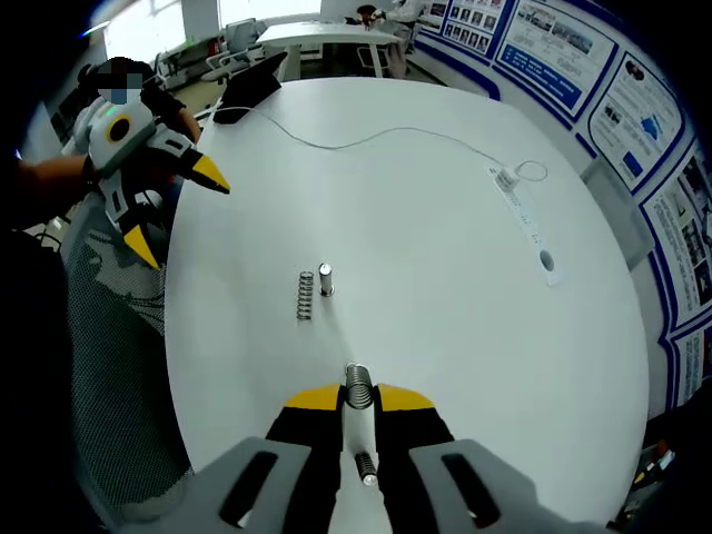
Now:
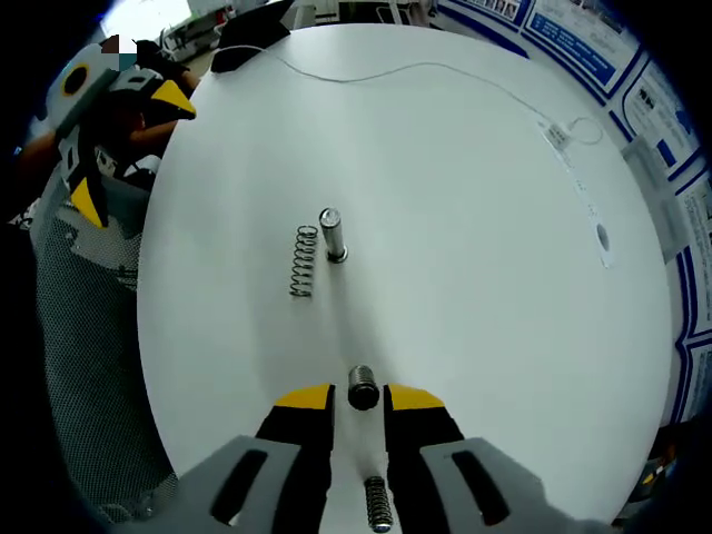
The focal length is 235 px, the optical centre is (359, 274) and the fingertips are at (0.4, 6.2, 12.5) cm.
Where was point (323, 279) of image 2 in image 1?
[319, 307]
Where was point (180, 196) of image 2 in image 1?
[200, 241]
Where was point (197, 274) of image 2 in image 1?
[220, 304]
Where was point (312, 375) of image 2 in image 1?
[313, 379]
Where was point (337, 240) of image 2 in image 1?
[328, 282]
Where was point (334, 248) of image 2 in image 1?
[325, 287]
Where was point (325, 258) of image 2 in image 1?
[319, 293]
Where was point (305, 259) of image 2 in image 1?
[306, 294]
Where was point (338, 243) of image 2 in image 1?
[329, 284]
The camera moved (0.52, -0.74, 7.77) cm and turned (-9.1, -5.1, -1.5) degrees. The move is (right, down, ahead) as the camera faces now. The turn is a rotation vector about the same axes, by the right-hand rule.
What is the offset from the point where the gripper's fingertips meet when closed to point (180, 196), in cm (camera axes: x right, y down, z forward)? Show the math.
Same point in image 1: (200, 241)
Lens distortion: too large to triangulate
Depth ≈ 19.1 cm
Right of the camera ≈ -19.5 cm
Down from the camera ≈ -8.6 cm
Offset = (right, down, depth) − fingertips = (-19.5, -8.6, 19.1) − (0.4, 6.2, 12.5) = (-19.9, -14.8, 6.6) cm
If I closed now, would that point be between the fingertips? no
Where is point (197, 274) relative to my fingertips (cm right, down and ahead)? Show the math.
Same point in image 1: (220, 304)
Lens distortion: too large to triangulate
Depth ≈ 17.1 cm
Right of the camera ≈ -14.3 cm
Down from the camera ≈ -0.1 cm
Offset = (right, down, depth) − fingertips = (-14.3, -0.1, 17.1) − (0.4, 6.2, 12.5) = (-14.7, -6.3, 4.6) cm
If I closed now, would that point be between the fingertips? no
